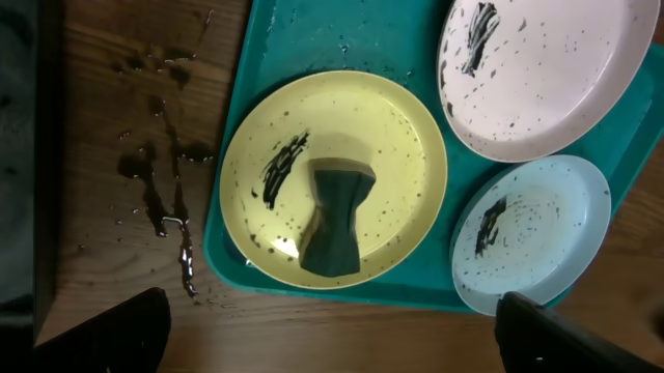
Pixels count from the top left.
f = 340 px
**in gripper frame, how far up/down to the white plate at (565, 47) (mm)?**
Shift 55 mm up.

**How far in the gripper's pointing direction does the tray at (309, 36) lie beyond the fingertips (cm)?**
About 19.6 cm along the axis.

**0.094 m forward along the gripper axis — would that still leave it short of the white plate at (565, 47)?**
yes

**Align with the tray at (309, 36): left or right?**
Left, no doubt.

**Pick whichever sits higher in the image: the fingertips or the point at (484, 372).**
In the image, the fingertips appear higher than the point at (484, 372).

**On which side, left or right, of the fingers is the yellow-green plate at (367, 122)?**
For the yellow-green plate at (367, 122), it's right.

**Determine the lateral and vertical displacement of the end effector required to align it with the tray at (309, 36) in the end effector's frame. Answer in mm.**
The gripper should go 17 mm left and 63 mm up.

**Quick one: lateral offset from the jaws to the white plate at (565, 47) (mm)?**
Around 197 mm right.

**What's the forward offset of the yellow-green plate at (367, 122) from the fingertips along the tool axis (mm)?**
197 mm in the pointing direction.

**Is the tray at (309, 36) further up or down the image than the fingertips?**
The tray at (309, 36) is further up in the image.

